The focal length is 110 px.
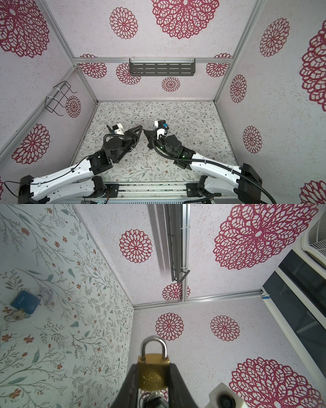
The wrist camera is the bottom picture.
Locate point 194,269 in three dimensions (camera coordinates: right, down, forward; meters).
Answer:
(0.240, -0.197, 0.668)

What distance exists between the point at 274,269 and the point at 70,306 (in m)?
1.01

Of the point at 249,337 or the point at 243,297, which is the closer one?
the point at 249,337

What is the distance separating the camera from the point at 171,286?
2.629 feet

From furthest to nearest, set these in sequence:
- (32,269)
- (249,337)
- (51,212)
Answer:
(249,337)
(51,212)
(32,269)

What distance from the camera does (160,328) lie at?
33.18 inches

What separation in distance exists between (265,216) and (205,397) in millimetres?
806

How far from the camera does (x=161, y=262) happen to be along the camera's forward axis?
65.5cm

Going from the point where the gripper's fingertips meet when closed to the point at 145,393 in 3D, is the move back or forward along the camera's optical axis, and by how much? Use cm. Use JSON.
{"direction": "back", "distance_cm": 3.1}

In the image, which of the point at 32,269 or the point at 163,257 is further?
the point at 163,257

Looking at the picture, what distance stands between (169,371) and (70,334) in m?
0.38

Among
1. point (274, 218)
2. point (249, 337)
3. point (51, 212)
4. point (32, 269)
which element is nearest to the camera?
point (32, 269)

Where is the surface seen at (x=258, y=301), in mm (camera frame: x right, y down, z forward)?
(710, -27, 763)

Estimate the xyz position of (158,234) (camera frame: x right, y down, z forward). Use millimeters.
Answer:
(24, -313, 538)

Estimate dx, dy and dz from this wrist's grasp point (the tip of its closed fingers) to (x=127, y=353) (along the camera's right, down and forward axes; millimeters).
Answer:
(-165, 237, 629)

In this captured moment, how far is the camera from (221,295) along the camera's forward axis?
2.690 ft

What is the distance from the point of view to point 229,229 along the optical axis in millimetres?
495

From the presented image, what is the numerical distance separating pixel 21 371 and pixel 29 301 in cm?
13.8

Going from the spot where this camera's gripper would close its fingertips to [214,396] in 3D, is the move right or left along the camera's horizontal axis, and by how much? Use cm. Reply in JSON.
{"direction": "right", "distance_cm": 8.2}

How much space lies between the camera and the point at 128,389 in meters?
0.06

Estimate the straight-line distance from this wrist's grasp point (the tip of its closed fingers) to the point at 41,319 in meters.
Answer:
0.33

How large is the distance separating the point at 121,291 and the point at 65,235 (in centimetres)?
39.5

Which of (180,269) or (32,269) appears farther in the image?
(180,269)

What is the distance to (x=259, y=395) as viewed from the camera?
21.41 inches

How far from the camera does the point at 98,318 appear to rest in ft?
1.61

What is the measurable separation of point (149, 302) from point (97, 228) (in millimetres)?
567

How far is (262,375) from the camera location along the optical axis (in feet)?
1.89
